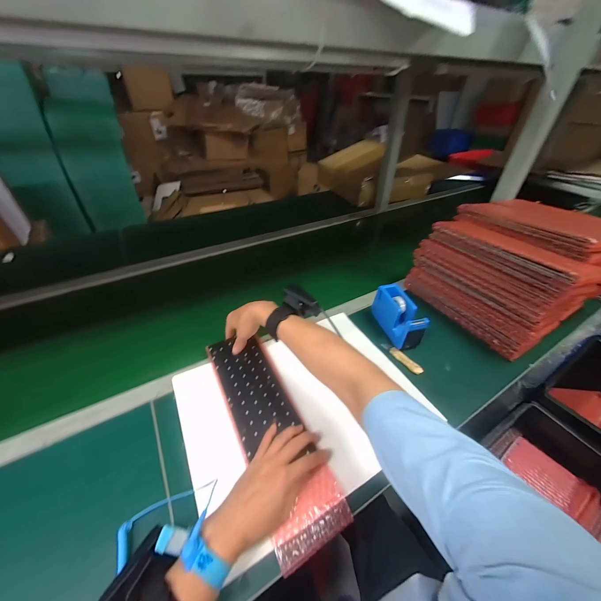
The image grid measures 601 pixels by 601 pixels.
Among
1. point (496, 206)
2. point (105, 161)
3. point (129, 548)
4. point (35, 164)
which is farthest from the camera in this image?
point (105, 161)

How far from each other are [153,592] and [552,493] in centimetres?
85.1

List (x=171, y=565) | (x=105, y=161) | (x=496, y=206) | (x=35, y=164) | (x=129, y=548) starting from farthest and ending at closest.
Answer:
1. (x=105, y=161)
2. (x=35, y=164)
3. (x=496, y=206)
4. (x=129, y=548)
5. (x=171, y=565)

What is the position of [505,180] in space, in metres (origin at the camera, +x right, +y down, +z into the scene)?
(0.579, -0.338, 0.737)

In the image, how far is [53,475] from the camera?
370 mm

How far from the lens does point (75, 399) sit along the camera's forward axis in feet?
1.97

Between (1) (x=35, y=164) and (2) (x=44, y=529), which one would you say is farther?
(1) (x=35, y=164)

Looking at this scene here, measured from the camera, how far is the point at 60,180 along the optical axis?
1862 mm

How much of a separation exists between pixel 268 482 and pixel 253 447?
78 millimetres

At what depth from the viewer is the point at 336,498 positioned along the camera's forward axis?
1.132ft

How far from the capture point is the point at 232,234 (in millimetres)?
1751

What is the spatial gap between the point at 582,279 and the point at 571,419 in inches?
20.18

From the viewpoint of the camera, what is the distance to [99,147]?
1.93 meters

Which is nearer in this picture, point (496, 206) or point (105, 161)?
point (496, 206)

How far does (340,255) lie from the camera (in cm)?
168.4

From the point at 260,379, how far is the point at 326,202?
59.72 inches

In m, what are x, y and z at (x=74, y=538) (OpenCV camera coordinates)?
(-0.311, 0.329, 0.360)

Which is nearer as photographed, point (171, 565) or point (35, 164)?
point (171, 565)

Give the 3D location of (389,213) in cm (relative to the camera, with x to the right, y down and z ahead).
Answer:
(45.8, -45.1, 134.9)

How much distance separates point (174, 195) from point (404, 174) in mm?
2021

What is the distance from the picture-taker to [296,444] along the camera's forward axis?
0.37 metres

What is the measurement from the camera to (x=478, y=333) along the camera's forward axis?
574mm

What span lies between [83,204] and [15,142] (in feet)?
1.52
